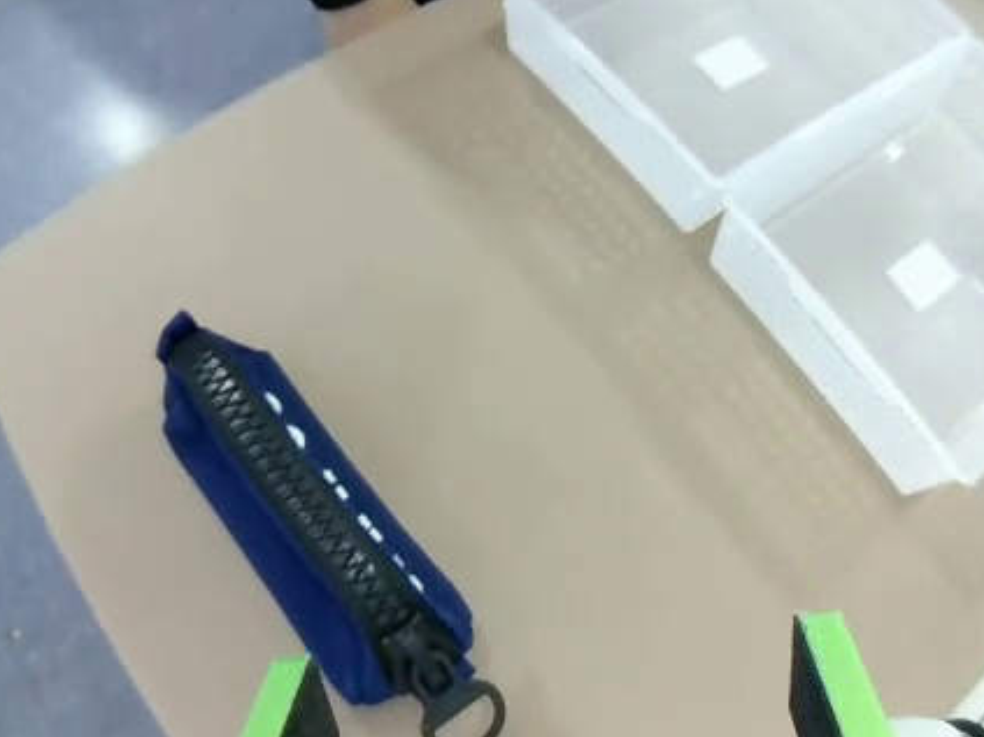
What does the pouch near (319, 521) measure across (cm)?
7.8
